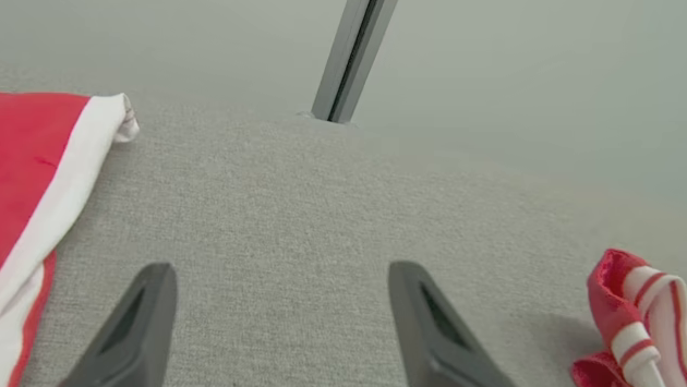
- From the camera's point of view, which is nearer: the spot at pixel (x=55, y=342) or the spot at pixel (x=273, y=99)?
- The spot at pixel (x=55, y=342)
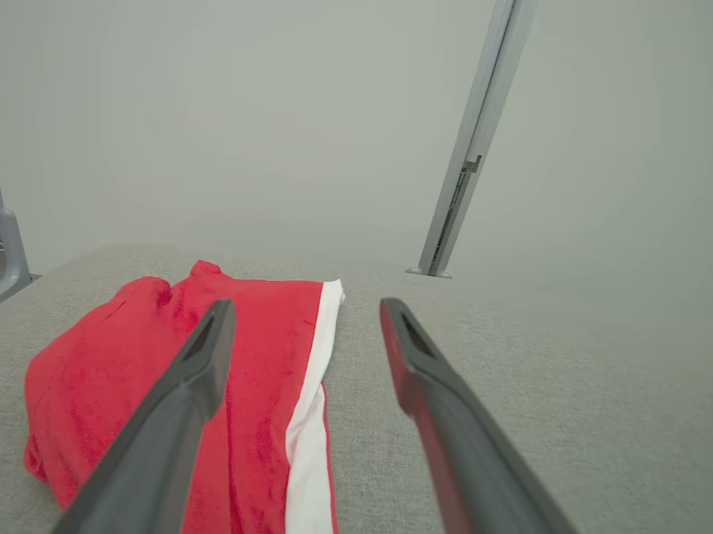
- From the camera's point of view, which is nearer: the spot at pixel (x=697, y=442) or the spot at pixel (x=710, y=394)?
- The spot at pixel (x=697, y=442)
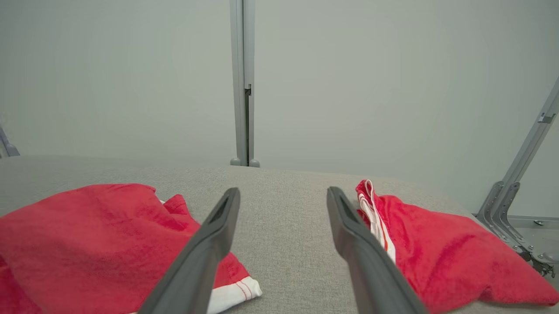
- From the camera's point of view, which is nearer: the spot at pixel (x=184, y=275) or the spot at pixel (x=75, y=100)?
- The spot at pixel (x=184, y=275)
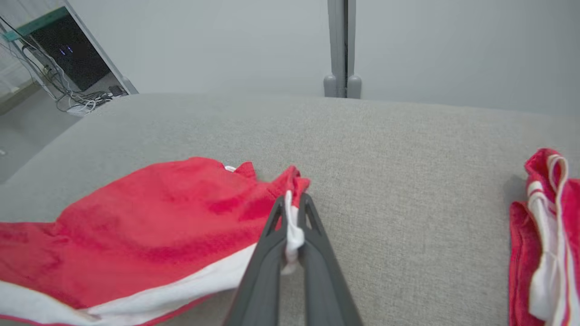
- From the camera's point of view, which is nearer: the spot at pixel (x=140, y=313) or the spot at pixel (x=383, y=204)?
- The spot at pixel (x=140, y=313)
